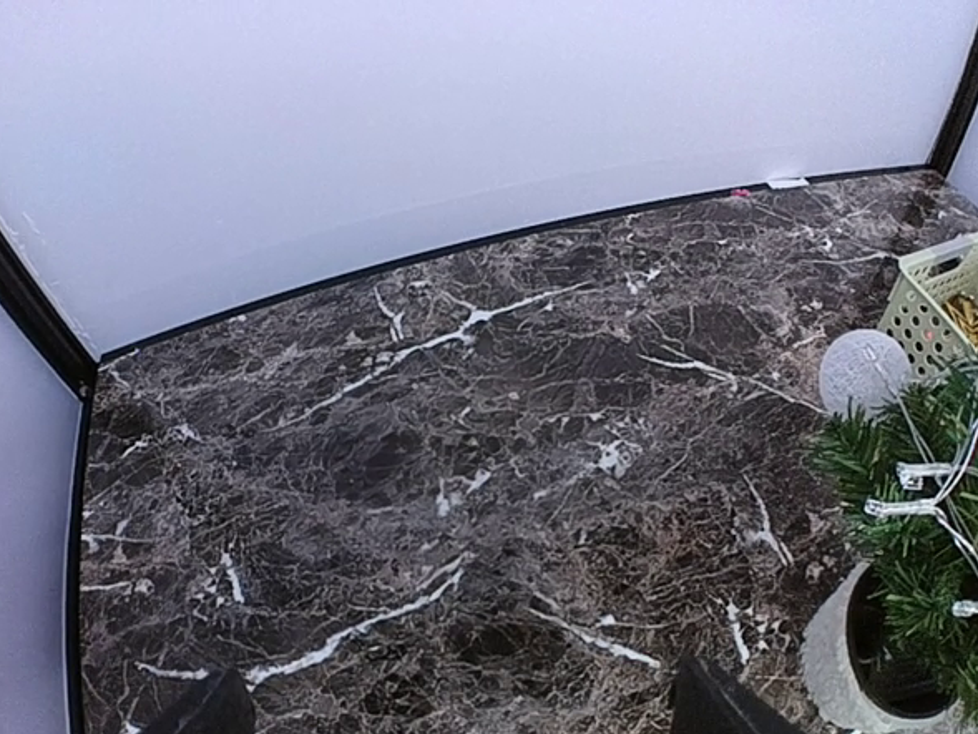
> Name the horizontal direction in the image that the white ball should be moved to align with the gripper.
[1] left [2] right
1
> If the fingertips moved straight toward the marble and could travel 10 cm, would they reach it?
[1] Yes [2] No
2
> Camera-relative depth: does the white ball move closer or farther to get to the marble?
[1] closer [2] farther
2
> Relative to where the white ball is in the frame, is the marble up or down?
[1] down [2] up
1
